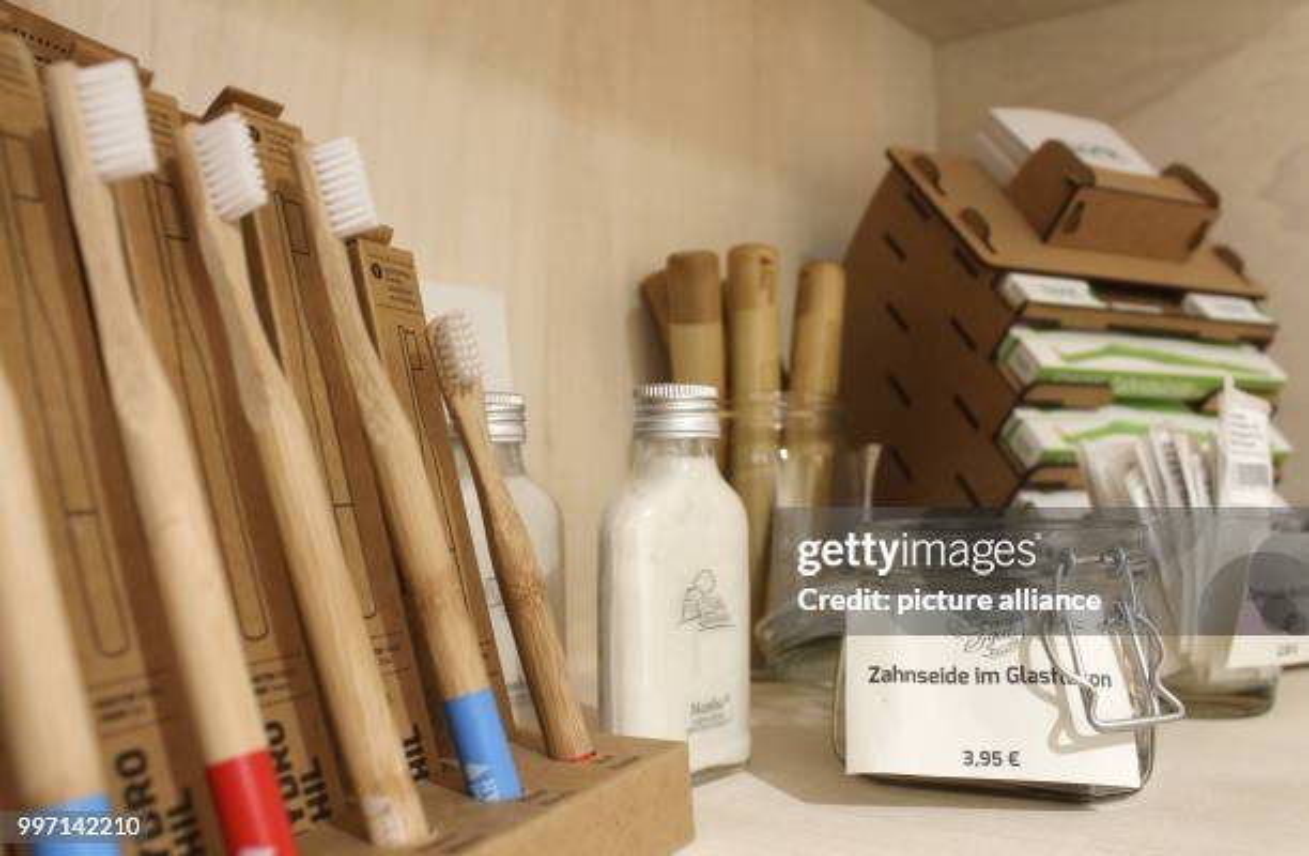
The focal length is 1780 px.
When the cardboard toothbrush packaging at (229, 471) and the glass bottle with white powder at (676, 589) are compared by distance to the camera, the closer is the cardboard toothbrush packaging.
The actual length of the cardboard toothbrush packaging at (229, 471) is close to 18.6cm.
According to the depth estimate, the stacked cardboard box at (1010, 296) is 75.4cm from the camera.
